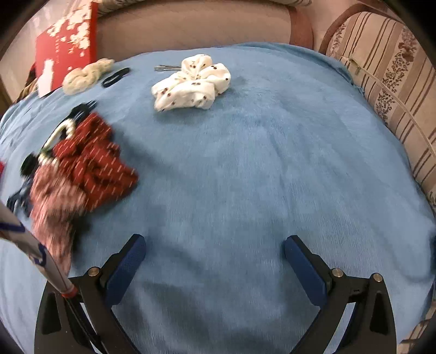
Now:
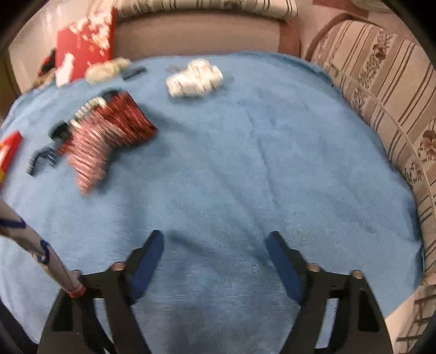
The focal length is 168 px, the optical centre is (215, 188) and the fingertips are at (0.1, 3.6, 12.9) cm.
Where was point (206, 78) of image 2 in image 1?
[208, 81]
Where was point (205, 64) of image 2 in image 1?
[205, 61]
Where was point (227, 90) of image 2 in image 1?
[238, 95]
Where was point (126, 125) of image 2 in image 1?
[88, 175]
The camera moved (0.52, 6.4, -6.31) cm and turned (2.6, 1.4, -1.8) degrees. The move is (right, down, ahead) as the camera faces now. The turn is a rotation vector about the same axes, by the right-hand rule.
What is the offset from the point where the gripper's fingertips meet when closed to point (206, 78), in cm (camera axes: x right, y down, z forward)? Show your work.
Same point in image 1: (208, 81)
Lens distortion: too large to triangulate
Depth: about 22.0 cm
Right of the camera: about -1.4 cm
Down from the camera: about -17.1 cm
From the fingertips = (right, down, depth) - fingertips = (-1.4, -17.1, 22.0) - (0.1, 3.6, 12.9) = (-1.5, -20.7, 9.1) cm
If I closed now, would that point be between the fingertips? no
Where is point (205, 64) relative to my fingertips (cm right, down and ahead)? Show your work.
Same point in image 1: (205, 61)
Lens distortion: too large to triangulate
Depth: about 22.3 cm
Right of the camera: about -1.7 cm
Down from the camera: about -20.4 cm
From the fingertips = (right, down, depth) - fingertips = (-1.7, -20.4, 22.3) - (0.1, 3.6, 12.9) = (-1.8, -24.0, 9.4) cm
If I closed now, would that point be between the fingertips? no
